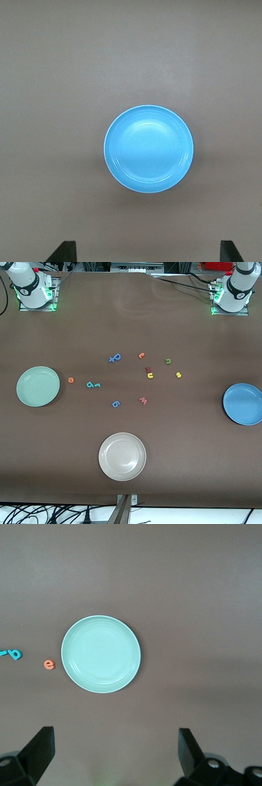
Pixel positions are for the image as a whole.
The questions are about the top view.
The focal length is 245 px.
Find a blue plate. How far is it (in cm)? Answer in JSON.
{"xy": [149, 149], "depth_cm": 56.1}
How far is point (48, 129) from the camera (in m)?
0.548
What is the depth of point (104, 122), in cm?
55.0
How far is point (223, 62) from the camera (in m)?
0.538
